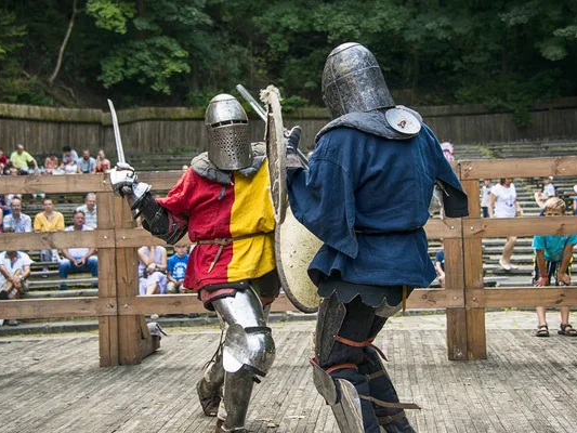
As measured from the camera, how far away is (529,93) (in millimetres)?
31741

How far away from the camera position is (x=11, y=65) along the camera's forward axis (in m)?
28.0

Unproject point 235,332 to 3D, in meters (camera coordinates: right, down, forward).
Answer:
(-0.28, 0.62, 4.69)

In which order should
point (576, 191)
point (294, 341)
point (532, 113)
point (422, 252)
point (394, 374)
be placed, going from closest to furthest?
point (422, 252), point (394, 374), point (294, 341), point (576, 191), point (532, 113)

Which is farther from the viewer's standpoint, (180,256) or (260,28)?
(260,28)

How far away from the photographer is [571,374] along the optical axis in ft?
19.7

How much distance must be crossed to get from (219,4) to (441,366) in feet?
96.3

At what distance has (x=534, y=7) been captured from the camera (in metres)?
30.2

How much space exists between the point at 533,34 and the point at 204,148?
13.4 metres

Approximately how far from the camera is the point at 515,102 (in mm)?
31426

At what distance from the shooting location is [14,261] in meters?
10.5

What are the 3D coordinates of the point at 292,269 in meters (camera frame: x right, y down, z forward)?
(0.02, 0.27, 4.46)

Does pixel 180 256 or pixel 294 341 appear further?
pixel 180 256

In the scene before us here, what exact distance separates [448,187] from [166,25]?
28.2 m

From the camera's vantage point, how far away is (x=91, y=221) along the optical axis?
1272cm

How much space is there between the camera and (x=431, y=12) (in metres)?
32.6

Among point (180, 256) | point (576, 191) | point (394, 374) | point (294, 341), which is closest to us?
point (394, 374)

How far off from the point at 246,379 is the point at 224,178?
3.70 ft

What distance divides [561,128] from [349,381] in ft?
95.8

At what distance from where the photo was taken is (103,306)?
6834 millimetres

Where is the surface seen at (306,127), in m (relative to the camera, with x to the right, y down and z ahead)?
(0.65, -3.15, 30.78)

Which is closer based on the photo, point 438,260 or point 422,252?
point 422,252

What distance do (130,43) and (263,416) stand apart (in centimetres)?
2654
